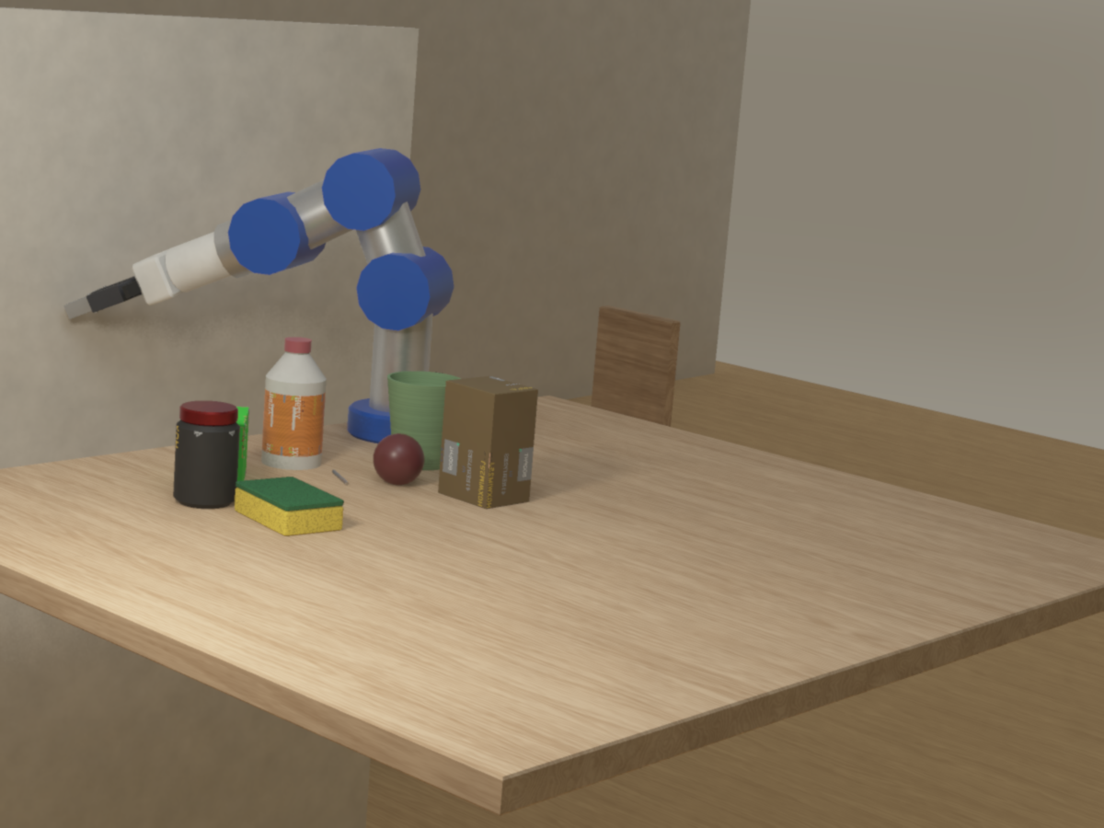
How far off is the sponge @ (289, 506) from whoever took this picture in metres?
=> 2.09 m
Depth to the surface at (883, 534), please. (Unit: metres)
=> 2.29 m
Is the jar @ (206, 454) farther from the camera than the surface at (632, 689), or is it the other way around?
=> the jar @ (206, 454)
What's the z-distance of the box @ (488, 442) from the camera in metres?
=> 2.25 m
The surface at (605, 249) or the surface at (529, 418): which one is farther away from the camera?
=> the surface at (605, 249)
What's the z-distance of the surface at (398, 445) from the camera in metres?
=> 2.31 m
